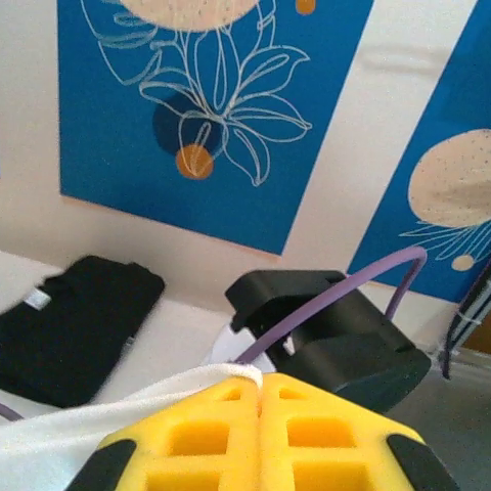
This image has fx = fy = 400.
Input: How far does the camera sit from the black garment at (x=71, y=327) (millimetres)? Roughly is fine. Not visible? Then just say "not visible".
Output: 593
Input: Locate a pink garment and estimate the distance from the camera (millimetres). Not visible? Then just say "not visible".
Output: not visible
